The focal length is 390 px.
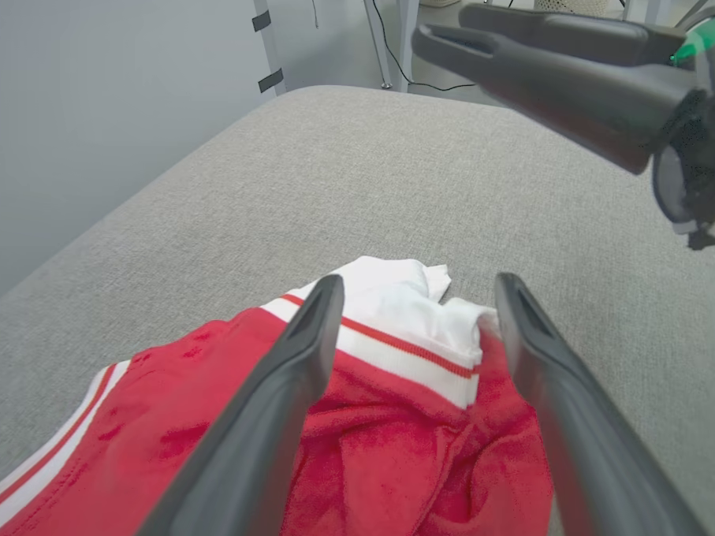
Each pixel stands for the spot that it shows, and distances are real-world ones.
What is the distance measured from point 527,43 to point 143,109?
546mm

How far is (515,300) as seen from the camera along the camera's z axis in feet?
0.291

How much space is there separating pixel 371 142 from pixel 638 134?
307 mm

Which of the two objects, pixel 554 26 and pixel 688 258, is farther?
pixel 688 258

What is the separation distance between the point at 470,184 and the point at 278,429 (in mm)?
289

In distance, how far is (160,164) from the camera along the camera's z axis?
567 mm

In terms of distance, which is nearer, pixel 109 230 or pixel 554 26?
pixel 554 26

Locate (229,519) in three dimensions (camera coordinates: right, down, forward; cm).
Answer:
(-1.8, 3.6, 5.7)

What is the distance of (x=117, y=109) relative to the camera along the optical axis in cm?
49.2

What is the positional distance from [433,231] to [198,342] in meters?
0.168

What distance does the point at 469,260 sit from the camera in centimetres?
25.6

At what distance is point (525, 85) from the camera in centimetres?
10.4

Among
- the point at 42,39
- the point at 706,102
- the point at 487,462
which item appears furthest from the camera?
the point at 42,39

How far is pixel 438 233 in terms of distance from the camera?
0.275 meters

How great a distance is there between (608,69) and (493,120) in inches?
13.41

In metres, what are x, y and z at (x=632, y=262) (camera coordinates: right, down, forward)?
(0.195, -0.004, 0.251)

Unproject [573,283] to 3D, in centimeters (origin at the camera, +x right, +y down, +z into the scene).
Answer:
(14.3, 1.0, 23.9)

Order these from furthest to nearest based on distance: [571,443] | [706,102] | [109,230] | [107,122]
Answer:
1. [107,122]
2. [109,230]
3. [706,102]
4. [571,443]

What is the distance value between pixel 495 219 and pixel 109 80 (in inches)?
18.74

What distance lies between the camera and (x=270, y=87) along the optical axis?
695mm

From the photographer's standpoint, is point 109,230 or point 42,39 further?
point 42,39

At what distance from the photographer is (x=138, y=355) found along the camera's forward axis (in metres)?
0.212

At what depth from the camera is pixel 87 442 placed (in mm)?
185
